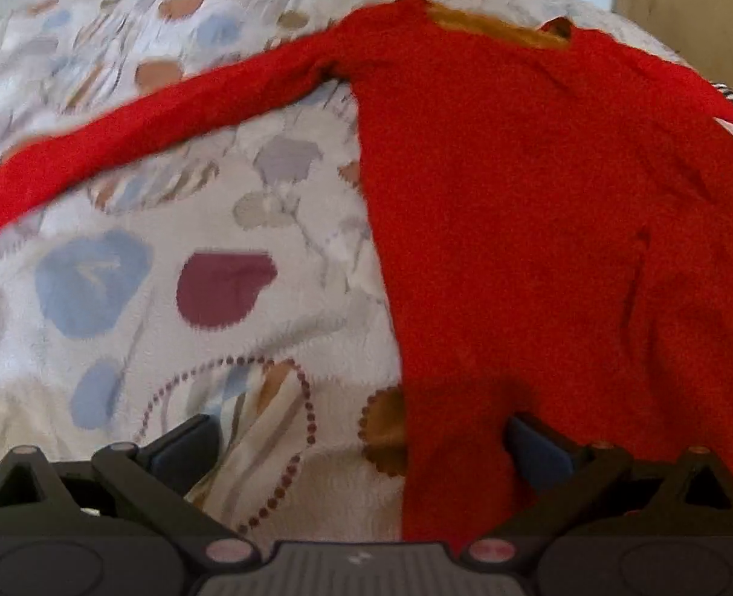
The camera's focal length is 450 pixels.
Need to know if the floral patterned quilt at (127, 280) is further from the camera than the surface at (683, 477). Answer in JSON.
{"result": true}
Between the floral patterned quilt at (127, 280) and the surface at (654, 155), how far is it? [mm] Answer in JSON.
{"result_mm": 321}
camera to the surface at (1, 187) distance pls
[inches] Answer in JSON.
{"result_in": 9.6}
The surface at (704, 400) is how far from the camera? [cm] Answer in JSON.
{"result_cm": 11.9}
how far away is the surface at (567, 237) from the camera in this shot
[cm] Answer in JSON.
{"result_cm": 18.4}
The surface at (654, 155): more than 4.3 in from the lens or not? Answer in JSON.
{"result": true}
